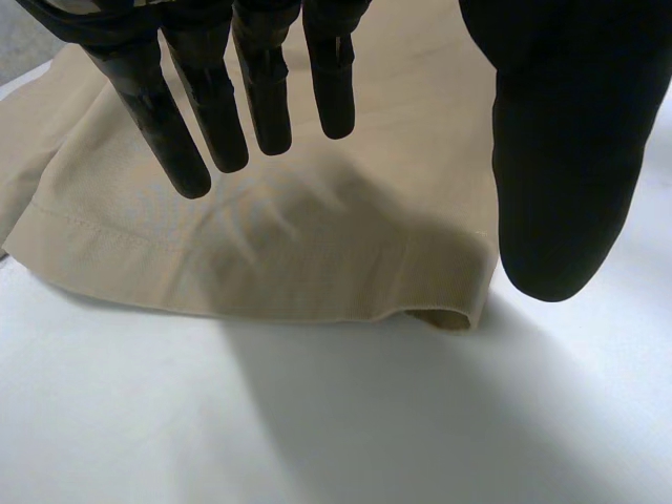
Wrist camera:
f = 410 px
I'd like the distance from the camera to point column 400, row 443. Give it in metres.
0.133 meters
How far away from the viewer does point column 534, row 483 sit? Give it in metres.
0.119 meters
Point column 348, row 467 to point column 273, row 405, how far? Give it in metres.
0.034 meters
How far off is point column 137, row 479 from whoever took this picture? Give it in metres.
0.143 meters
closer to camera: point column 622, row 386 or point column 508, row 299?
point column 622, row 386
Guess how far point column 273, row 405 is from the lens. Give it in metres.
0.147 meters
How far away from the viewer does point column 348, row 467 sit? Give it in metres.
0.132 meters
